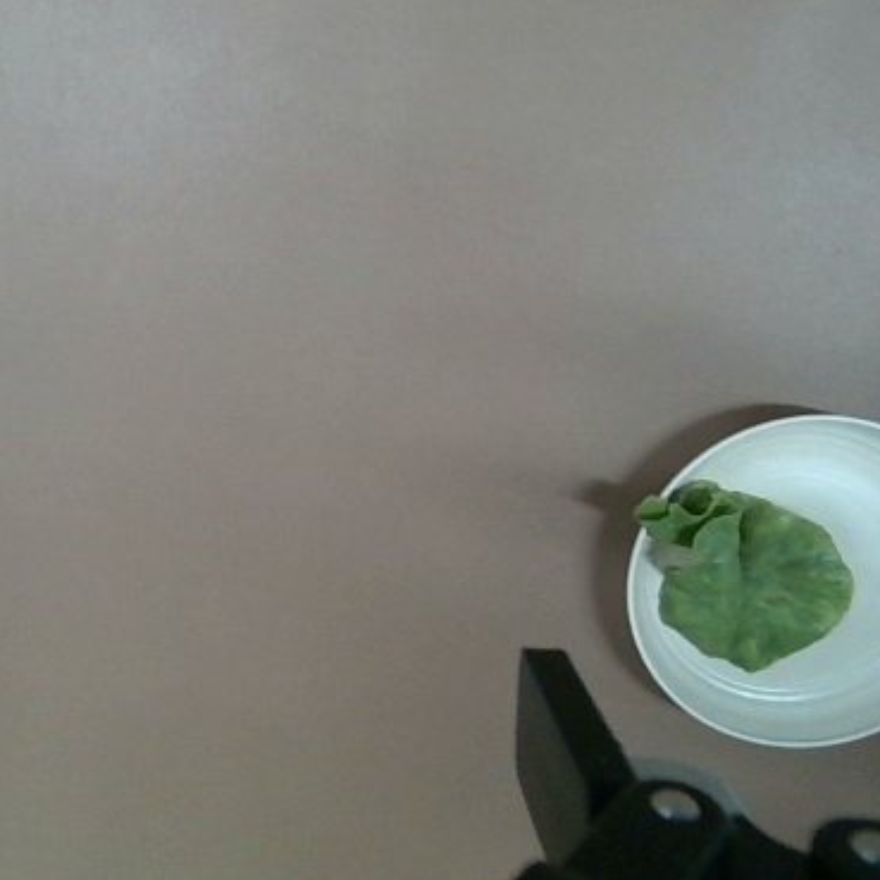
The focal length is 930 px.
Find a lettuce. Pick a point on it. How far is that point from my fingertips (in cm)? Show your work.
Where the fingertips would meet: at (247, 693), depth ≈ 16.4 cm
Lettuce: at (757, 590), depth ≈ 52.3 cm
Forward = object depth − fingertip depth = 52.3 − 16.4 = 35.9 cm
Right of the fingertips ≈ 26.7 cm
Down from the fingertips ≈ 7.8 cm
Total distance = √(forward² + right² + down²) = √(35.9² + 26.7² + 7.8²) = 45.4 cm
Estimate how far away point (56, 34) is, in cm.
51.8
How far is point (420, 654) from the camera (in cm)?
56.4
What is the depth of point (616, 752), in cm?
11.8
